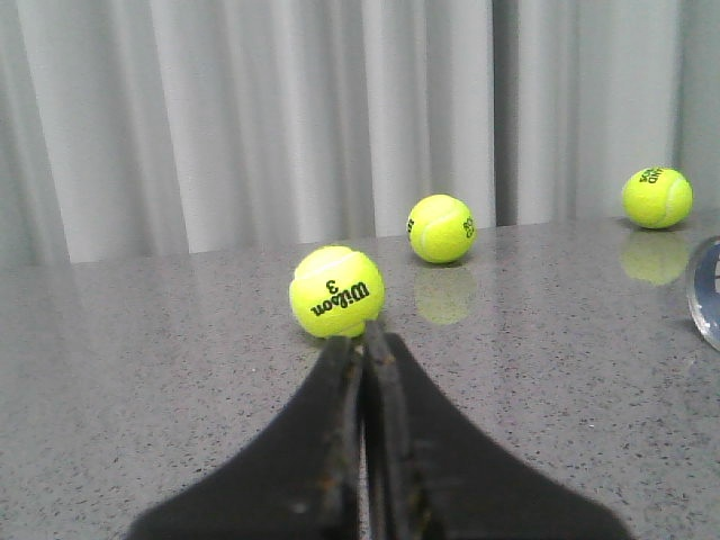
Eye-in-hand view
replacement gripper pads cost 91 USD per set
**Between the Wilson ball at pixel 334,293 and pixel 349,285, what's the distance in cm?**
1.2 cm

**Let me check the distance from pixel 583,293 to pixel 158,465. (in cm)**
33.6 cm

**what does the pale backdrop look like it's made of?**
It looks like fabric hanging in folds.

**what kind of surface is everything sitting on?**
speckled grey stone-like countertop

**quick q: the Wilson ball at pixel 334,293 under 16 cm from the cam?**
no

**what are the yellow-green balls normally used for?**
playing tennis

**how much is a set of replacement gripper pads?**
91 USD

